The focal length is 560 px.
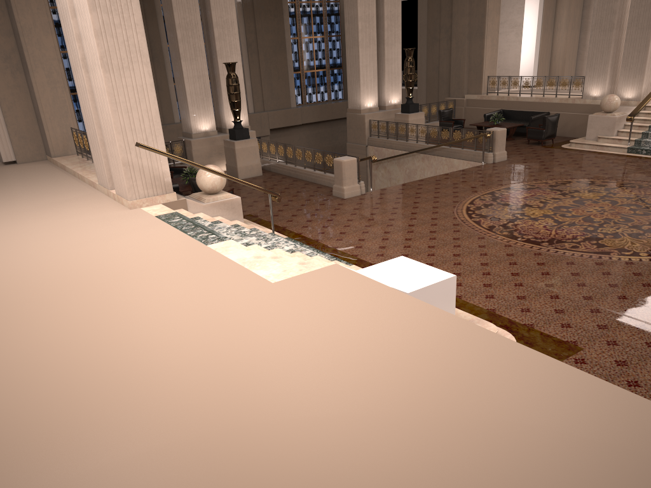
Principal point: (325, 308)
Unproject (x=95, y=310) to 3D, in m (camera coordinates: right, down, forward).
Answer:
(-2.09, 0.02, 5.10)

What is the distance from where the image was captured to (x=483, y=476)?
287cm

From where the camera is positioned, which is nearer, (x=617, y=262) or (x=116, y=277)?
(x=116, y=277)

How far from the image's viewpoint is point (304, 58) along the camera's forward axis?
24.3m

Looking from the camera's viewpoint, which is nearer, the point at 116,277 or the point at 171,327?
the point at 171,327

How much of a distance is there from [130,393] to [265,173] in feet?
39.7

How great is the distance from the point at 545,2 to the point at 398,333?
2198 centimetres

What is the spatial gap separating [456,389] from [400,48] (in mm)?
17096

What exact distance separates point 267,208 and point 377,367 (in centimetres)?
838

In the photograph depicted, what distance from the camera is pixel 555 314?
657 centimetres

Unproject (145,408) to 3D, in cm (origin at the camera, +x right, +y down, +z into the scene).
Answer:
(-116, 65, 362)

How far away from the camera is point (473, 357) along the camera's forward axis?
3943mm

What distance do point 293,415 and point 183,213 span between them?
5905 mm

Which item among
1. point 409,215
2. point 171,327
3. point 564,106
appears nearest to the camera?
point 171,327

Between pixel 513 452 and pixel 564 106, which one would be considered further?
pixel 564 106

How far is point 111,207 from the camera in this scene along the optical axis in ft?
28.3

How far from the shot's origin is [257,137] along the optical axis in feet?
77.2

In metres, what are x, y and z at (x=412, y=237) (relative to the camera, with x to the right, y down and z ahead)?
(1.46, -1.18, 9.42)

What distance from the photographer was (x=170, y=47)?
48.2 feet

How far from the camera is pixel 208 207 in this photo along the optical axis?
9.12m

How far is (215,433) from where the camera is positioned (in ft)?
11.0

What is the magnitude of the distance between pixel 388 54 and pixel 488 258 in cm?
1210

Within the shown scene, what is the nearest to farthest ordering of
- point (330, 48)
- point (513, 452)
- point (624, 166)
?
point (513, 452)
point (624, 166)
point (330, 48)
